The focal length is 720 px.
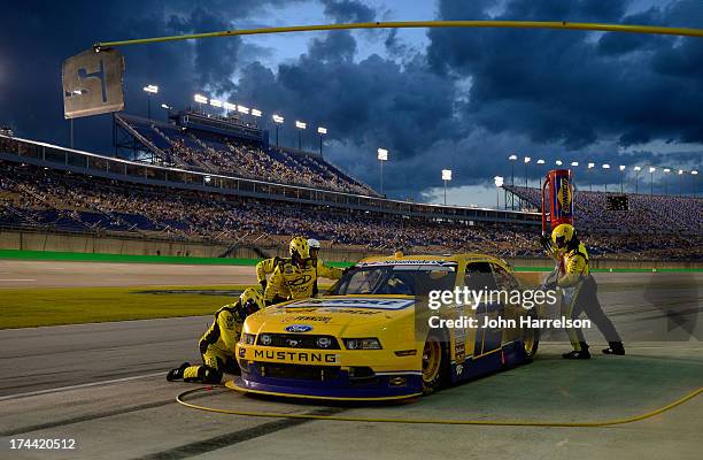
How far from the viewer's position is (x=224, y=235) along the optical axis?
4997 cm

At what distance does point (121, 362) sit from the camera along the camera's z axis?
896cm

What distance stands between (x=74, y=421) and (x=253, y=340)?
1623 millimetres

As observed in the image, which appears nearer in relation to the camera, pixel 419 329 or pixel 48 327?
pixel 419 329

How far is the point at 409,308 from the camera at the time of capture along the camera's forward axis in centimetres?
662

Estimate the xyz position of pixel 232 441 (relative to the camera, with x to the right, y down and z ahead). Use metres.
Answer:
(-0.80, 1.43, 4.90)

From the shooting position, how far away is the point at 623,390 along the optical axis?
6973 millimetres

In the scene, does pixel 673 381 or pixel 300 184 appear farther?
pixel 300 184

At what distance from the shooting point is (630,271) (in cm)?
6194

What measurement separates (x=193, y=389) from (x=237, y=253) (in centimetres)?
3732

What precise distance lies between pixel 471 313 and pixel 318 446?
9.93ft

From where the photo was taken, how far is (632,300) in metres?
22.6

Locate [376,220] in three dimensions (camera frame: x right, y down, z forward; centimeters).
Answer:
(248, -98, 7262)

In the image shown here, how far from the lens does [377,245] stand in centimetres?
6381

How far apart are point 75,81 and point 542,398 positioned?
9.16 metres

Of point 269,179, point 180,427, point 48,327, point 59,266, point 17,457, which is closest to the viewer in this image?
point 17,457

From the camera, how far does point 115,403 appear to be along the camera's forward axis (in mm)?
6316

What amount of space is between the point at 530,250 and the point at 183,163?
124 feet

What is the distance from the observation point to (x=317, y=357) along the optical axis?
603cm

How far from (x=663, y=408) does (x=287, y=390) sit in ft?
10.3

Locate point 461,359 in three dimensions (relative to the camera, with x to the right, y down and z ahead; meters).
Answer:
(1.06, 1.25, 7.03)

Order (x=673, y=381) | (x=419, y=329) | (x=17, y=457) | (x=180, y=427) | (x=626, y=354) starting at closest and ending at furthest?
1. (x=17, y=457)
2. (x=180, y=427)
3. (x=419, y=329)
4. (x=673, y=381)
5. (x=626, y=354)
